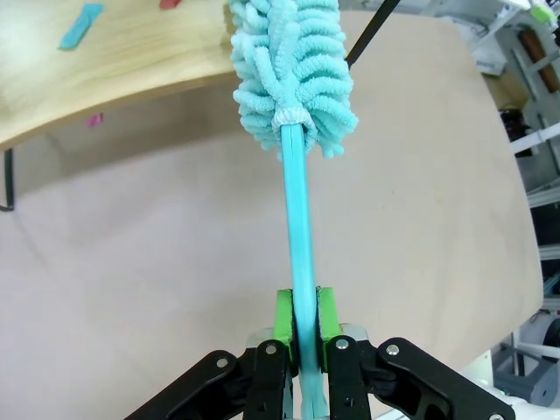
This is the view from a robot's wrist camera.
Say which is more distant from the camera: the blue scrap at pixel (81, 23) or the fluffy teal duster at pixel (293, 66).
the blue scrap
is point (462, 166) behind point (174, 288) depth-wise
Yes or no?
yes
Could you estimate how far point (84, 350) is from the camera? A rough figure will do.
roughly 301 mm
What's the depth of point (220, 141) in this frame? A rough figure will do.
roughly 370 mm
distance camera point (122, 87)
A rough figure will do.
roughly 194 mm
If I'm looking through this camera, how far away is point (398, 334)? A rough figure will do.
roughly 385 mm
